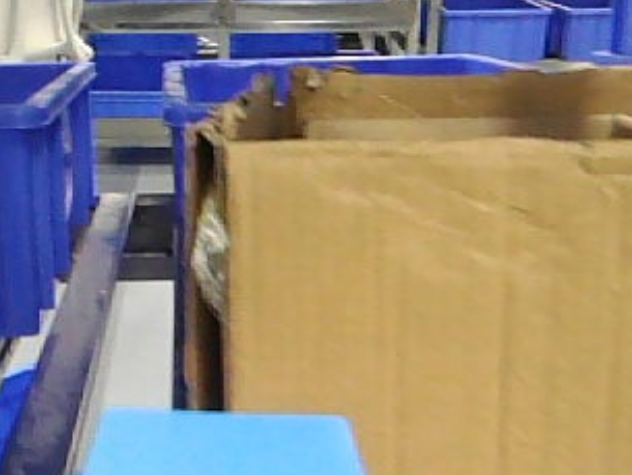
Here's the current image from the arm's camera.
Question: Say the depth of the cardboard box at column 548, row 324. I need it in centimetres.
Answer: approximately 39.9 cm

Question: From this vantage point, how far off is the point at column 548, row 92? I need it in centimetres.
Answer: approximately 68.7 cm

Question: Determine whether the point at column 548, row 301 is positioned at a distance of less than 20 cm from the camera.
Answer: no

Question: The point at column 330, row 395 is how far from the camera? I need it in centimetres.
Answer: approximately 40.4 cm

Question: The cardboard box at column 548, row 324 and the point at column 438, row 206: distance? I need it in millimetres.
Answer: approximately 62 mm

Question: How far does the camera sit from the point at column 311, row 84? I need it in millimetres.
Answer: approximately 668 mm

